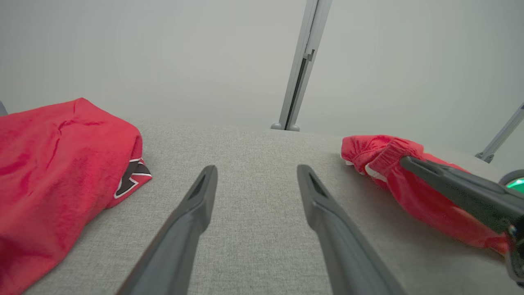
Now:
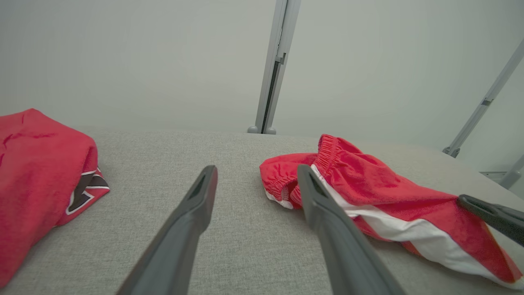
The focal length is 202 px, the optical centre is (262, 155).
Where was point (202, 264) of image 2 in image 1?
[240, 252]
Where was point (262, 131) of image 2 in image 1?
[285, 128]
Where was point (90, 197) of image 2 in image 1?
[134, 183]
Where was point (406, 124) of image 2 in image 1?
[436, 127]
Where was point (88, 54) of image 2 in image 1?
[124, 49]
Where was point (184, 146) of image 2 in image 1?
[216, 139]
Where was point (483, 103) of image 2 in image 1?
[522, 107]
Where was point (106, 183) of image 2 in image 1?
[149, 171]
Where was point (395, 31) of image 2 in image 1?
[430, 28]
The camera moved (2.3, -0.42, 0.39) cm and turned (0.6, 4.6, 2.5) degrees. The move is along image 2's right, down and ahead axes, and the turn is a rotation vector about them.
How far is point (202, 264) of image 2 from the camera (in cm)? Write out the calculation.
Match in image 1: (240, 252)
Lens distortion: small
Without the rotation = (240, 252) rotated by (-0.6, -4.6, -2.5) degrees = (228, 257)
Shift in x = 228 − 202 = 26 px
Pixels from centre = 228 − 262 = -34 px
Depth = (focal length × move right − pixels from centre × move ahead) / shift = (202 × 2.3 − (-34) × 0.39) / 26 = (464.6 − (-13.26)) / 26 = 477.86 / 26 = 18.4 cm
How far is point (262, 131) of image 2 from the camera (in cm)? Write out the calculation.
Match in image 1: (285, 128)
Lens distortion: small
Without the rotation = (285, 128) rotated by (-0.6, -4.6, -2.5) degrees = (268, 130)
Shift in x = 268 − 262 = 6 px, too small to triangulate
Depth ≈ 81.9 cm
